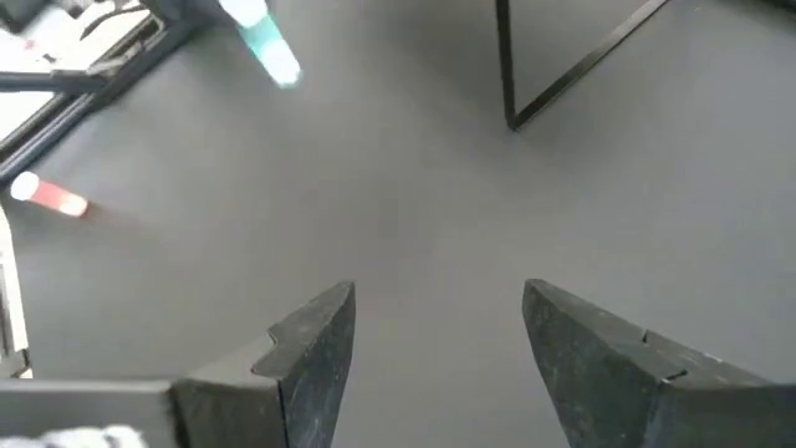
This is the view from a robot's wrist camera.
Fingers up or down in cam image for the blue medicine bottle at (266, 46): Up
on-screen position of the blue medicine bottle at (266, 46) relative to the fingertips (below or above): Above
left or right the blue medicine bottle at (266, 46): Left
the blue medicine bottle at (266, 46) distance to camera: 0.255 metres
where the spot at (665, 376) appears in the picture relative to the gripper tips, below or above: Below
